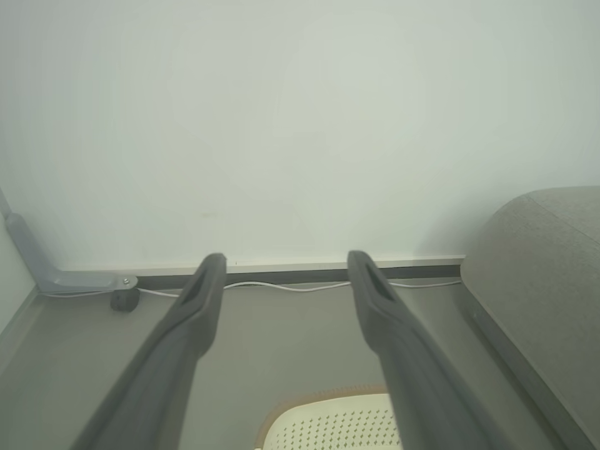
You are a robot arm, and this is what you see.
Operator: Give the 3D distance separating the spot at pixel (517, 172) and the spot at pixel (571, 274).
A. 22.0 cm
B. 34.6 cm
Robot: B
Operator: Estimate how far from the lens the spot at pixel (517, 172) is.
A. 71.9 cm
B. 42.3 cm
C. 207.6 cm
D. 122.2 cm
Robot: A
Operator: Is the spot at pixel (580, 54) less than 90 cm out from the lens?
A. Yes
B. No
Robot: A
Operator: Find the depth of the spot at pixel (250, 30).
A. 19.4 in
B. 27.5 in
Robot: A
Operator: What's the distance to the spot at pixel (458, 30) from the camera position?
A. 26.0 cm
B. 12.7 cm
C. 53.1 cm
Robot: C
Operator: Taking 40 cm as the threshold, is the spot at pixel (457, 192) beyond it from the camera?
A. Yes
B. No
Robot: A
